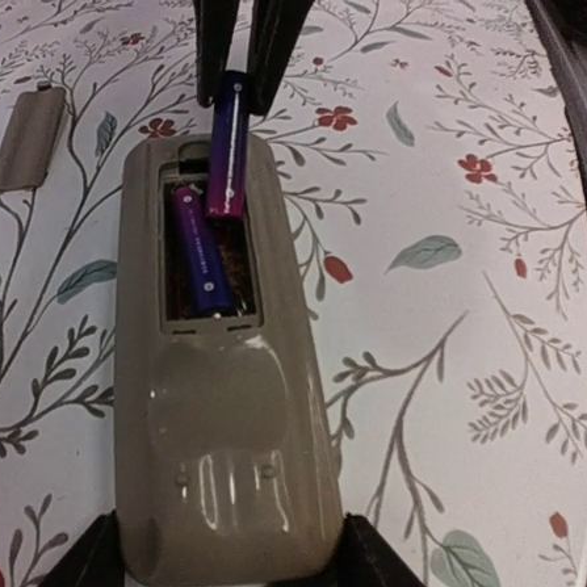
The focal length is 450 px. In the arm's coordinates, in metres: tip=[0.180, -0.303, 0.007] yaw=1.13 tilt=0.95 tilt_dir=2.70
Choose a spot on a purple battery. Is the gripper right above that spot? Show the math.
Purple battery: pixel (227, 154)
Spot straight below the gripper: (230, 536)
Gap right in the image ≈ -0.001 m
Gap up in the image ≈ 0.089 m
Image right, in the arm's axes = (cos(yaw), sin(yaw)) = (cos(1.13), sin(1.13)) = (0.427, 0.904)
Image up, in the arm's axes = (-sin(yaw), cos(yaw)) = (-0.904, 0.427)
Move = gap right × image right + gap up × image up = -0.001 × (0.427, 0.904) + 0.089 × (-0.904, 0.427) = (-0.081, 0.037) m
Target = tip + move = (0.180, -0.303) + (-0.081, 0.037) = (0.099, -0.266) m
Distance to move = √((-0.081)² + 0.037²) = 0.089 m
Lined up (within 0.02 m)? 0.089 ≥ 0.02, so no
